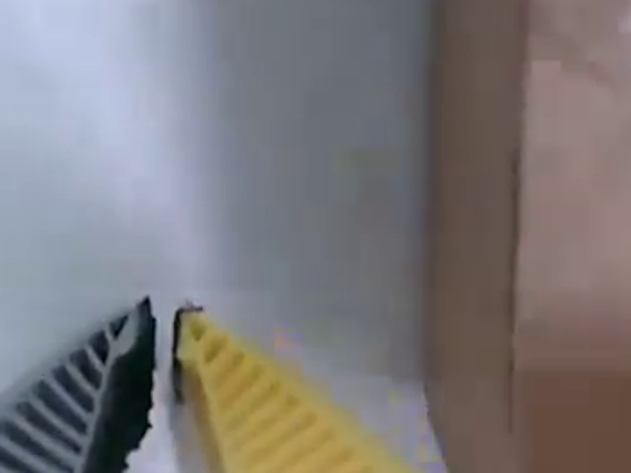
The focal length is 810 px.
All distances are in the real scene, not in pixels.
The direct distance between point x=20, y=72 and point x=581, y=300 works out to 0.099 m.
The depth of point x=581, y=300 is 0.141 m.
The direct distance between point x=400, y=151 and point x=95, y=291 works out to 0.056 m.
From the lens, point x=95, y=291 is about 0.135 m away.
The camera depth at point x=135, y=95 is 0.127 m.
From point x=135, y=95 to point x=561, y=201 it is 0.071 m.
